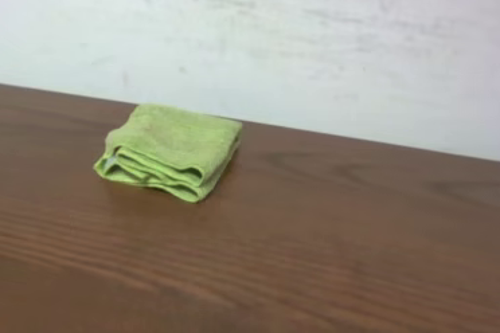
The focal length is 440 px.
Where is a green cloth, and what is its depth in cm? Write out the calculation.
Position in the image: (174, 145)
Edge pixels: (109, 133), (224, 164)
Size in the image = √((224 - 109)² + (164 - 133)²) = 119 px
Physical size ≈ 12.9 cm
Distance from the camera = focal length · physical size / size in the image = 440 · 12.9 / 119 = 47.7 cm
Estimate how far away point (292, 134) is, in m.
0.591
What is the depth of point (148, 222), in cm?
40.7
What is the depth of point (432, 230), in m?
0.431
